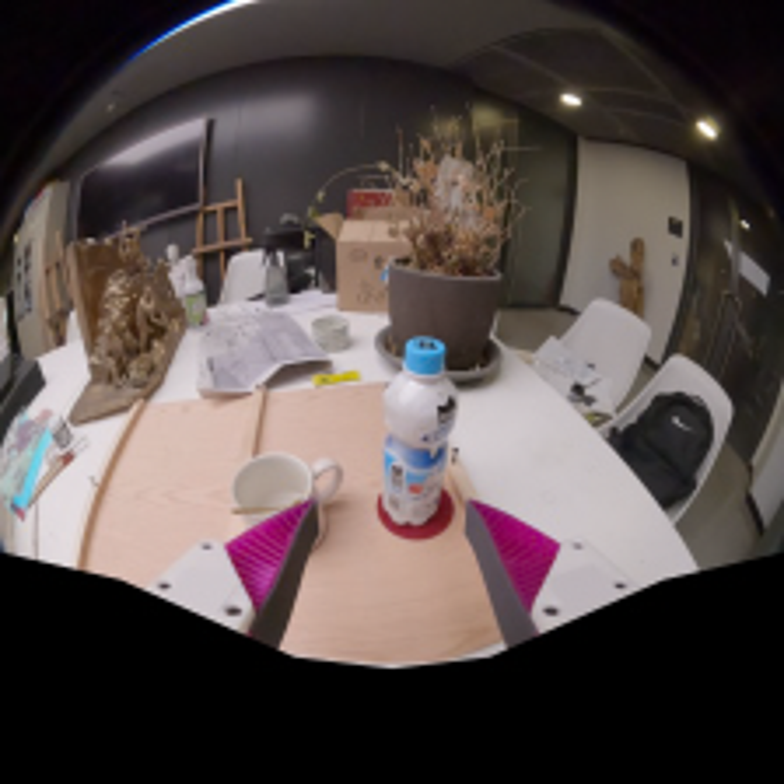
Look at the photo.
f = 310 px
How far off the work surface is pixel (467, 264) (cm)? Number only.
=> 21.8
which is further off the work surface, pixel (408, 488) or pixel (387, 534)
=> pixel (408, 488)
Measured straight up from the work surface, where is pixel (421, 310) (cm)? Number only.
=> 13.3
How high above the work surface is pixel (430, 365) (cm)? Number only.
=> 19.0
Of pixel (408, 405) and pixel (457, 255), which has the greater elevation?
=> pixel (457, 255)
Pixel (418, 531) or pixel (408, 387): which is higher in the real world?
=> pixel (408, 387)
